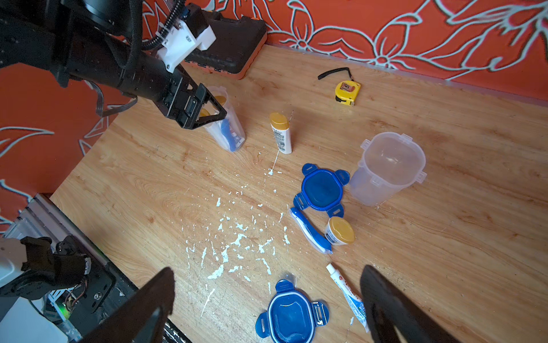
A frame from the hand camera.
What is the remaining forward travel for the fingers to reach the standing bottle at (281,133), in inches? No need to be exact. Roughly 12 in.
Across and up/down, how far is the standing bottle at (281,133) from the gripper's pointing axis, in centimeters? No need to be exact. 2 cm right / 3 cm down.
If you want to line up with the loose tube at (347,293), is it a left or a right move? Right.
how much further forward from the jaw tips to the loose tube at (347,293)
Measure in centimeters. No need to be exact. Roughly 14 cm.
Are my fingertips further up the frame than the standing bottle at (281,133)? No.
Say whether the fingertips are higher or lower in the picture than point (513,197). Lower.
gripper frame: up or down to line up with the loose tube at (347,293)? Down.
